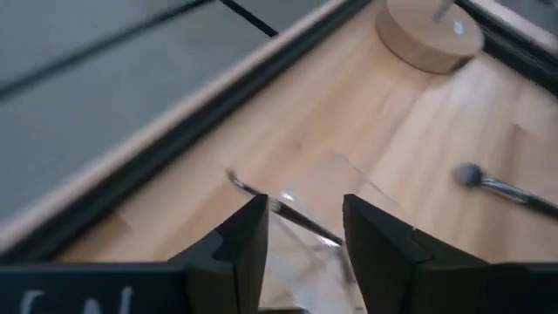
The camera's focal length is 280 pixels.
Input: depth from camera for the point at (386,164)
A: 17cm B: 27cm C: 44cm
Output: B
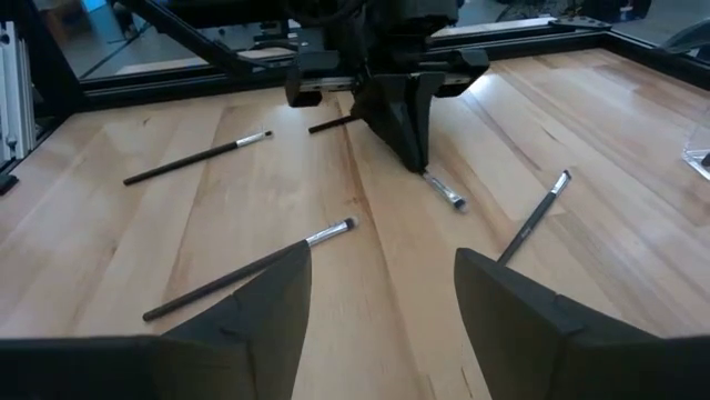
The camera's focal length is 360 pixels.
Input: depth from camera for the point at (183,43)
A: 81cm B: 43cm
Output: B
